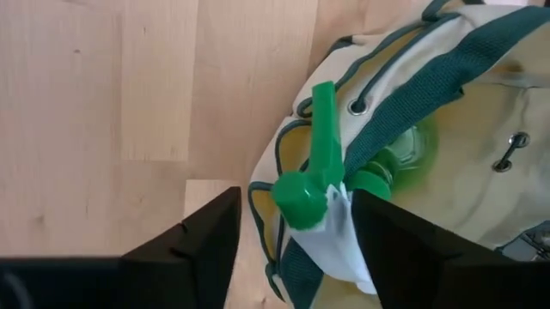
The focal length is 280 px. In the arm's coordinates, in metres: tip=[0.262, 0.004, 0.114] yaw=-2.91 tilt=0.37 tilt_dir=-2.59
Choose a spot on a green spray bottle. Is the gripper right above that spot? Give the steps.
Green spray bottle: pixel (319, 162)
Spot straight below the gripper: (300, 200)
Offset right in the picture ≈ 0.003 m
Offset up in the picture ≈ 0.017 m
Picture right, in the arm's axes = (cos(yaw), sin(yaw)) = (cos(-2.91), sin(-2.91)) = (-0.973, -0.230)
Picture up, in the arm's axes = (-sin(yaw), cos(yaw)) = (0.230, -0.973)
Move = offset right × picture right + offset up × picture up = 0.003 × (-0.973, -0.230) + 0.017 × (0.230, -0.973) = (0.001, -0.017) m
New position = tip + move = (0.262, 0.004) + (0.001, -0.017) = (0.263, -0.013) m
Length of the move = √(0.001² + (-0.017)²) = 0.017 m
Lined up (within 0.02 m)? 0.017 < 0.02, so yes
